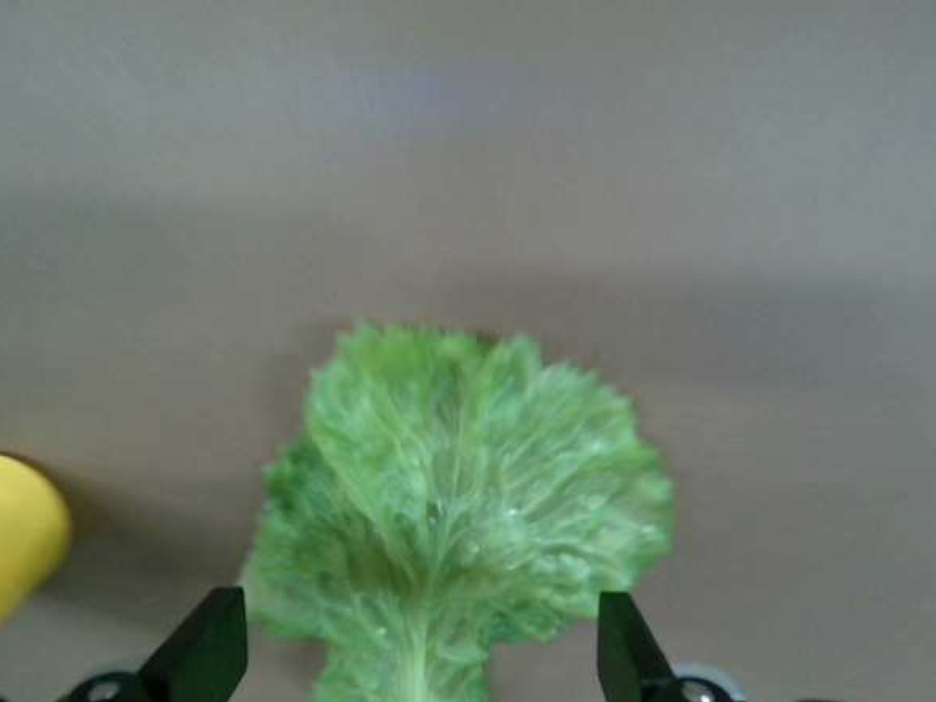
Q1. Tell me the sideways offset of the yellow bottle at (11, 514) relative to the end effector. Measure in millimeters. Digits only. Use signs: + is right.
A1. -118

Q2. Project the fingertip-to-yellow bottle at (11, 514) vector onto the approach axis: how long is it, in millimeters? Digits only.
A2. 12

Q3. Please tell me how far I should go up or down in the gripper's own frame to center on the yellow bottle at (11, 514). Measure in millimeters. Digits only. Use signs: + is down.
A3. -21

